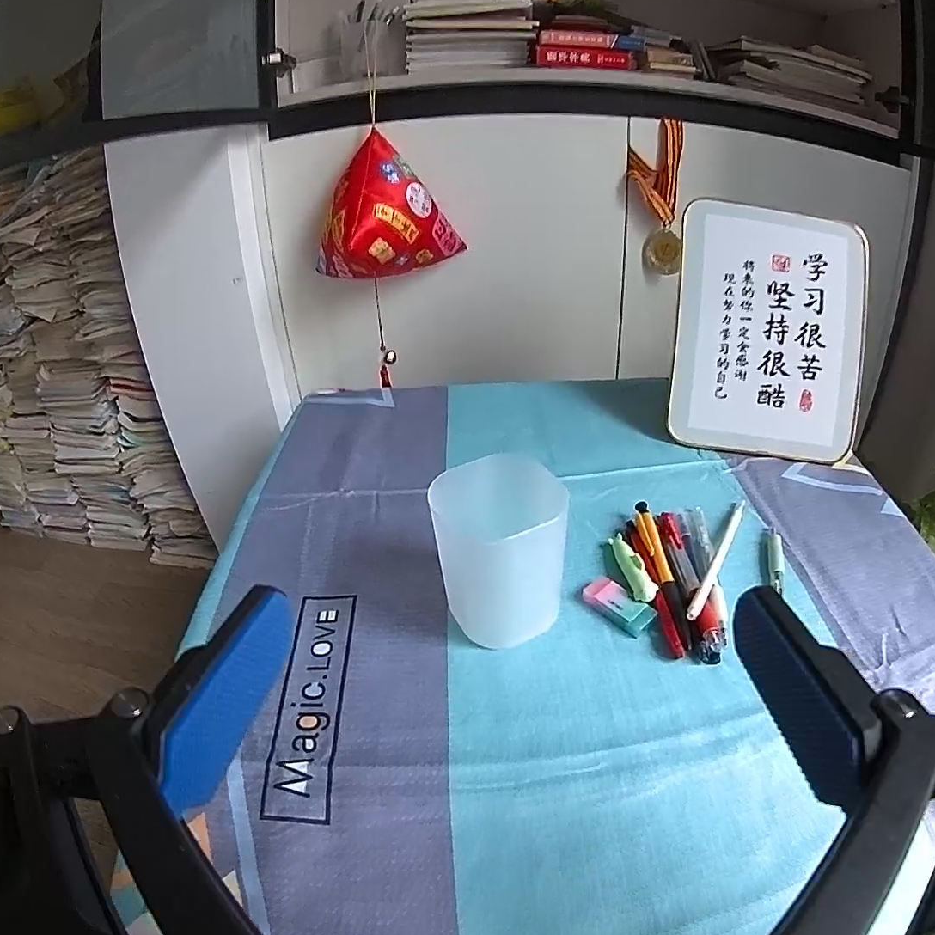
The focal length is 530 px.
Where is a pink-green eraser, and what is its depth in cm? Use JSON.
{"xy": [619, 606], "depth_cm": 31.5}
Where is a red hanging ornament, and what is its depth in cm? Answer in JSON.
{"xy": [389, 219], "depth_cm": 55.6}
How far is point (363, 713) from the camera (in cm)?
25.8
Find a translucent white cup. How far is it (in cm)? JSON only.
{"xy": [498, 550], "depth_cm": 25.4}
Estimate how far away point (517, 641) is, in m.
0.302
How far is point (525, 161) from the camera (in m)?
0.641
